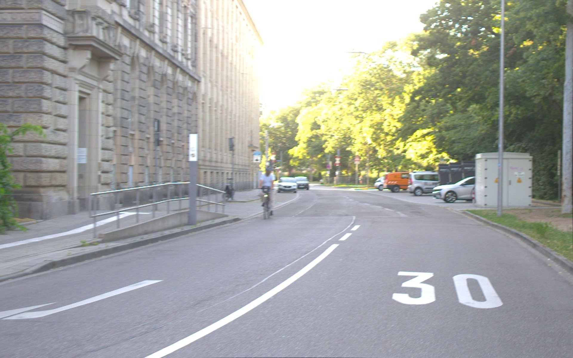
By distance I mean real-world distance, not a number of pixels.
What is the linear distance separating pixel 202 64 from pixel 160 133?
48.2ft

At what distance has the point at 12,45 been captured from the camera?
24048 mm

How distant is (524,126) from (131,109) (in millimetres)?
29491

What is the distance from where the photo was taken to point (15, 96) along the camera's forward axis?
24057 millimetres

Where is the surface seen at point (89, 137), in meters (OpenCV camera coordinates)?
(-5.47, -1.07, 28.75)

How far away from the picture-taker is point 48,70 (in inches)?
948

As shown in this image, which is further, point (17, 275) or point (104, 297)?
point (17, 275)

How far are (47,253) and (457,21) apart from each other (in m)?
32.5

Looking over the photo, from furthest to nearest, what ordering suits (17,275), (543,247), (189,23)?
(189,23) → (543,247) → (17,275)

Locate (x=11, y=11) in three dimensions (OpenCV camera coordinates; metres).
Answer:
(-6.43, -3.84, 24.09)

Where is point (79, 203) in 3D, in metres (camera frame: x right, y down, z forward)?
(-5.27, 0.70, 26.25)

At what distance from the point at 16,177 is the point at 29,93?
148 inches

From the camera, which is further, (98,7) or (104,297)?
(98,7)

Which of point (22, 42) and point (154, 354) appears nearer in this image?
point (154, 354)

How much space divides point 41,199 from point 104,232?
437 cm

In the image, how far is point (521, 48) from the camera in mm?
41986

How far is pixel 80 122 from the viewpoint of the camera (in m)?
26.3

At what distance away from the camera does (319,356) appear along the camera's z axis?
8455 millimetres

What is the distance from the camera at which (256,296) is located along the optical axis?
39.8ft

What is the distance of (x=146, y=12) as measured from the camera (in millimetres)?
41893

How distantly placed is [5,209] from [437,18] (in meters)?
33.2

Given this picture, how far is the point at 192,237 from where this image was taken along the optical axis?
925 inches

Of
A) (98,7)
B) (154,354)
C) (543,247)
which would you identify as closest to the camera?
(154,354)
